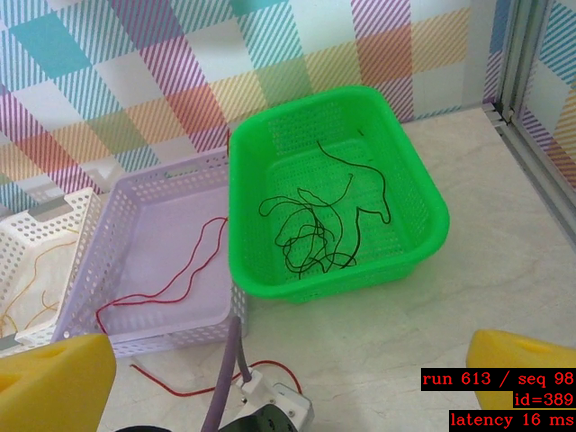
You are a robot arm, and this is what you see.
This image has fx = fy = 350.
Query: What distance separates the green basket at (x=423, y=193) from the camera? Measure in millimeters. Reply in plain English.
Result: Its depth is about 426 millimetres.
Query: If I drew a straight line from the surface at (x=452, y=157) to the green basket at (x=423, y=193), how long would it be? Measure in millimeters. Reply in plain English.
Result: About 194 millimetres apart.
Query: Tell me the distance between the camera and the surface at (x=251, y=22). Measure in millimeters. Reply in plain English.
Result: Roughly 552 millimetres from the viewpoint.
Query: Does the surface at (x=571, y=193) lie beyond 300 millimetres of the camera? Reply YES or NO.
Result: YES
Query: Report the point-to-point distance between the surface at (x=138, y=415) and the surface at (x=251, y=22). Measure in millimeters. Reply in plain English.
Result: The distance is about 586 millimetres.
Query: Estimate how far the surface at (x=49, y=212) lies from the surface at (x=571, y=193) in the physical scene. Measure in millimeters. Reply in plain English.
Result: approx 897 millimetres
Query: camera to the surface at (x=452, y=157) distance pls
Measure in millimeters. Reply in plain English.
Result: Its depth is about 574 millimetres.
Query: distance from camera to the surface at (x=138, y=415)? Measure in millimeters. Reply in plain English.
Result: The depth is 448 millimetres.
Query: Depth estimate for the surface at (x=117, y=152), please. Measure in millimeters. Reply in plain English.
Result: 739 millimetres, roughly.
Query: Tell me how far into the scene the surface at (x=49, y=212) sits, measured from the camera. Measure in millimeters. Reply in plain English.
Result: Roughly 690 millimetres.
